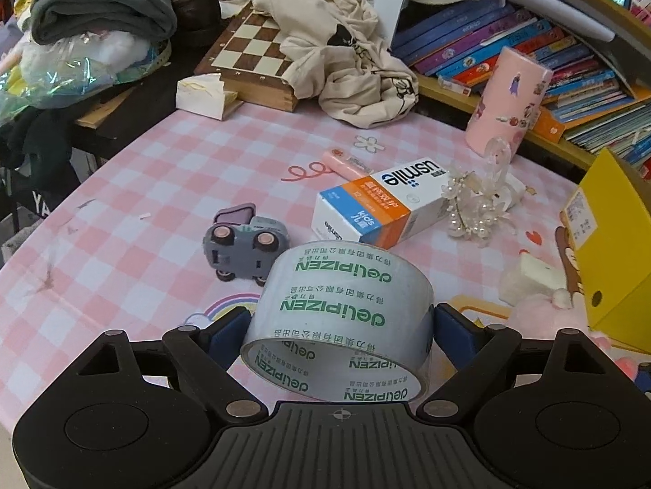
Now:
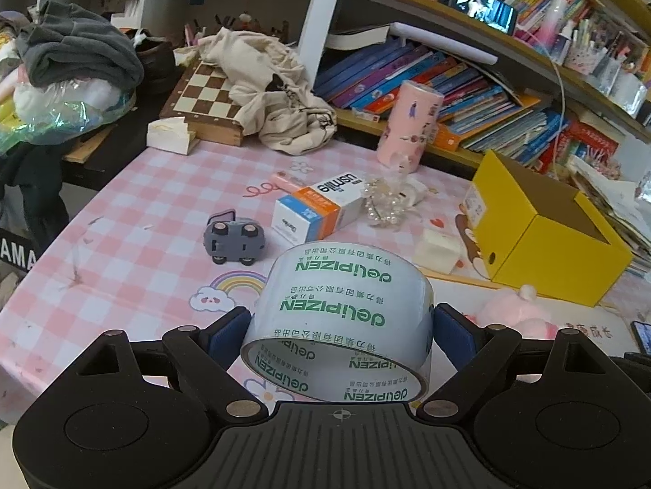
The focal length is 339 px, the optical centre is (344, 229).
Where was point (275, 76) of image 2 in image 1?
[340, 27]
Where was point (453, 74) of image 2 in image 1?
[560, 49]
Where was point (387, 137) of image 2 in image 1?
[480, 115]
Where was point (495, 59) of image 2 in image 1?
[611, 35]
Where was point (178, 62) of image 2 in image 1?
[229, 13]
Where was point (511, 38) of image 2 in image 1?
[628, 13]
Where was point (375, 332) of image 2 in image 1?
moved
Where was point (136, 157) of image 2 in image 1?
[160, 121]
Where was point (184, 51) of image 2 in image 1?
[240, 2]
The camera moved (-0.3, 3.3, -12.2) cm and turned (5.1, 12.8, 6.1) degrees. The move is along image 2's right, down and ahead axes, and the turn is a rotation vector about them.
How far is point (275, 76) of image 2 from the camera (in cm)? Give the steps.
Same point in image 1: (340, 27)
Lens distortion: too large to triangulate
Estimated depth: about 51.3 cm
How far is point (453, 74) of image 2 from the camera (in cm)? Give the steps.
Same point in image 1: (560, 49)
Lens distortion: too large to triangulate
Estimated depth: about 66.2 cm
